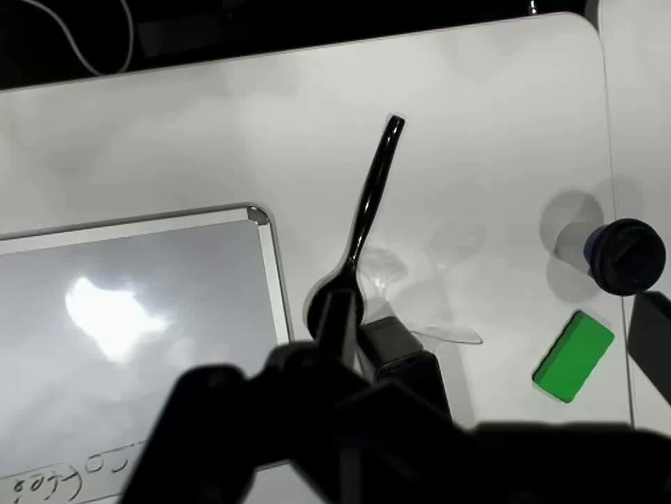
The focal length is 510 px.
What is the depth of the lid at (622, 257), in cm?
50.4
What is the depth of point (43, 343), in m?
0.482
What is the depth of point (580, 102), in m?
0.574
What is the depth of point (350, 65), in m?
0.507
